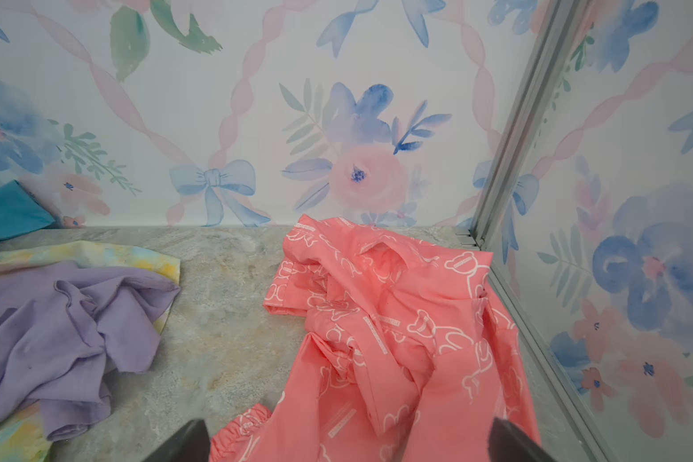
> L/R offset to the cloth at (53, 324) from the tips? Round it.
left 32 cm
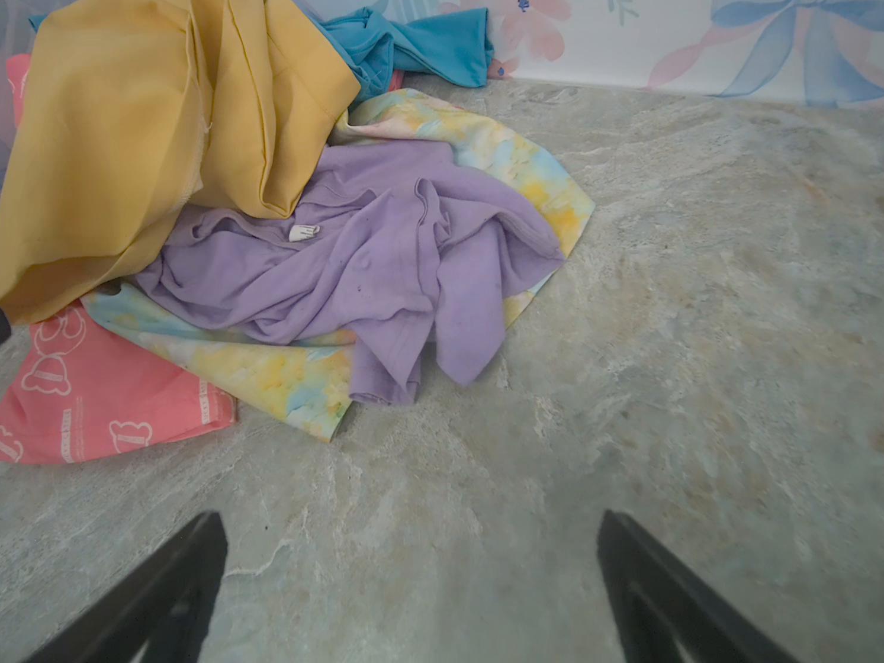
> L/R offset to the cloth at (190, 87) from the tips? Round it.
left 16 cm
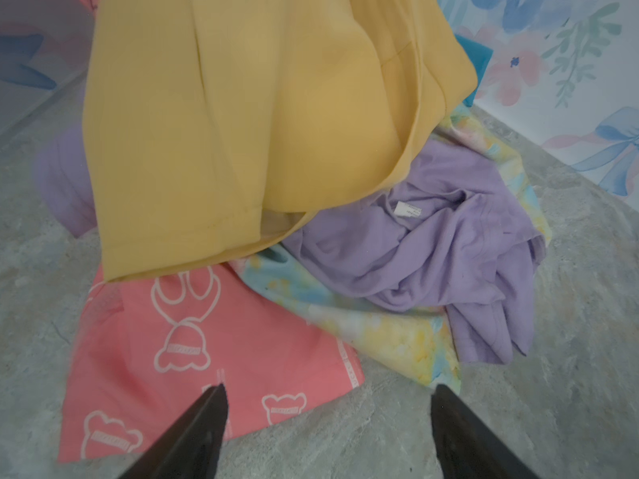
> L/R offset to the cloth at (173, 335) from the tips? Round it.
left 9 cm
